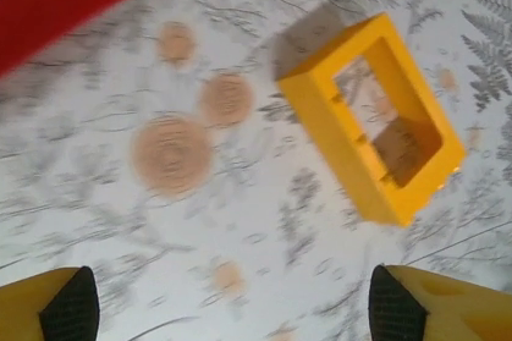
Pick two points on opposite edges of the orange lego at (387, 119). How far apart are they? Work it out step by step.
Actual size ≈ 6.9 cm
Opposite edges: (326, 159), (430, 93)
Size in pixels = sqrt((430 - 326)^2 + (159 - 93)^2) = 123 px
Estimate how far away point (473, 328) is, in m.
0.067
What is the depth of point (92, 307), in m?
0.090
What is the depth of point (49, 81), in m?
0.212
